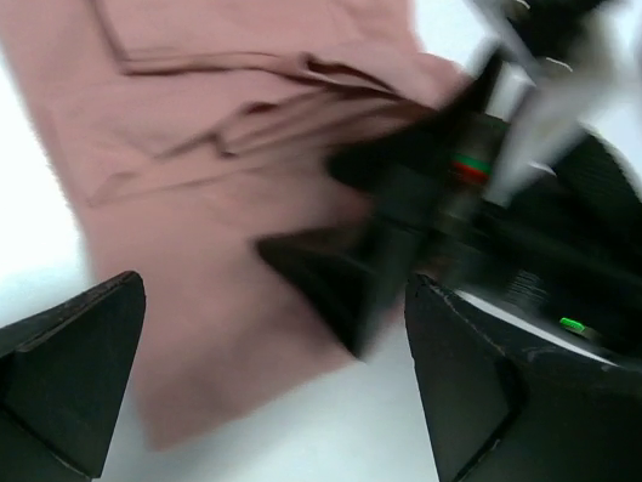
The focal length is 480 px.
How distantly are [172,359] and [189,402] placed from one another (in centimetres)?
2.5

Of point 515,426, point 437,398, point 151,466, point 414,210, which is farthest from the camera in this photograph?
point 151,466

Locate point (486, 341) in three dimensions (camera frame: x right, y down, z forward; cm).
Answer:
(3.1, 1.9, 9.2)

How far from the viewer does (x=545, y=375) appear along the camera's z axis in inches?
2.84

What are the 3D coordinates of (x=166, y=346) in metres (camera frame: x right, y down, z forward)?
(-0.077, 0.053, 0.235)

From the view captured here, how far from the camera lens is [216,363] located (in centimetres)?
25.0

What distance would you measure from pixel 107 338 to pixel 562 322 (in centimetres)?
14.6

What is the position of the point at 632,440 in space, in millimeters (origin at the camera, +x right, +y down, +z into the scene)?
(34, 22, 54)

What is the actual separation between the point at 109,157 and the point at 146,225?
0.121 ft

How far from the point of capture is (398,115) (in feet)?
0.94

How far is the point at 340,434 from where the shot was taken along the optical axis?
0.29 meters

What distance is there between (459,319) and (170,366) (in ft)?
0.58

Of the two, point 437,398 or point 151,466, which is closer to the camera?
point 437,398

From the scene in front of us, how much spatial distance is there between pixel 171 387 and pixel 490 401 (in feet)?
0.62

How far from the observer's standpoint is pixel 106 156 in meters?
0.22

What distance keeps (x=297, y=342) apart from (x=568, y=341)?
14.3 cm

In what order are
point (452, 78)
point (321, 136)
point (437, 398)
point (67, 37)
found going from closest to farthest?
point (437, 398) < point (67, 37) < point (321, 136) < point (452, 78)

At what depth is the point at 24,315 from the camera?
21.0 centimetres

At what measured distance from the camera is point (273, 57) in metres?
0.25

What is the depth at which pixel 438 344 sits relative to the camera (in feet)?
0.38

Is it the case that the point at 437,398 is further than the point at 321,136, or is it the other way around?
the point at 321,136

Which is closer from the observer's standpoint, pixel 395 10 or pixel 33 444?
pixel 33 444

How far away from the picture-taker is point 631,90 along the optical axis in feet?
1.53
